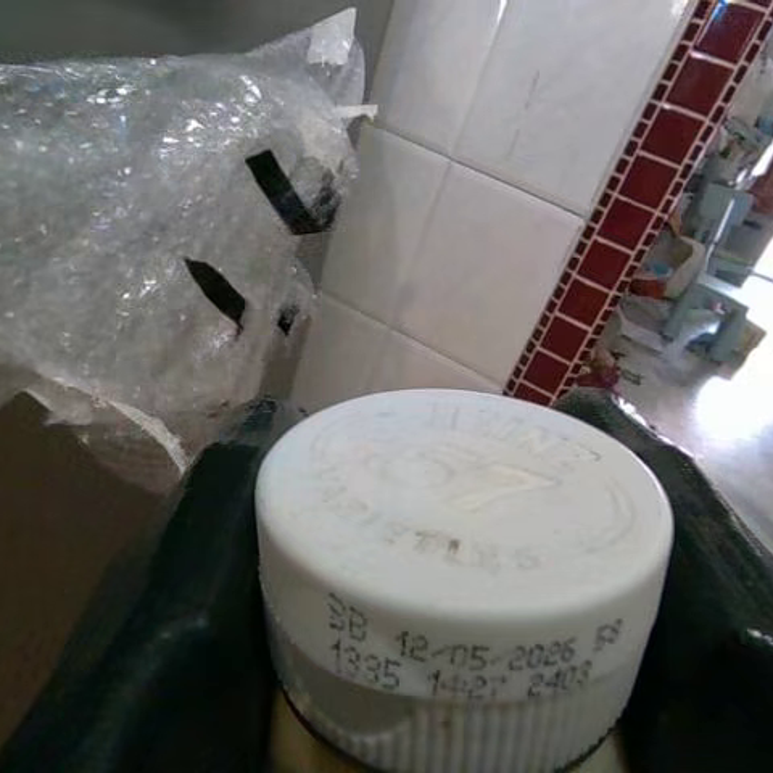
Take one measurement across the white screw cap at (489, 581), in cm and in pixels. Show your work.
Physical size: about 3.6 cm
Opposite edges: (260, 581), (664, 581)
Size in the image = 664 - 260 = 404 px
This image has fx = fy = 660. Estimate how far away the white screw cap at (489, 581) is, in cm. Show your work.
Depth = focal length * physical size / size in the image = 660 * 3.6 / 404 = 5.9 cm
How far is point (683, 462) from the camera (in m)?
0.07
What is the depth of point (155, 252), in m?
0.33
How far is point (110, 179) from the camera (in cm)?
31.4
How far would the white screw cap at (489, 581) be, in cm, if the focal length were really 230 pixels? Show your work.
Depth = focal length * physical size / size in the image = 230 * 3.6 / 404 = 2.0 cm
